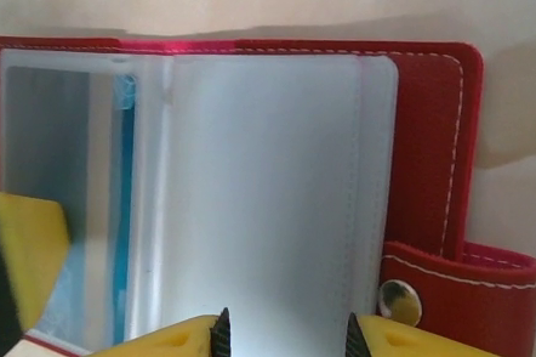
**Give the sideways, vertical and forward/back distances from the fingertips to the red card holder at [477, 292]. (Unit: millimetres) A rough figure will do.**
36 millimeters to the right, 10 millimeters up, 1 millimeter forward

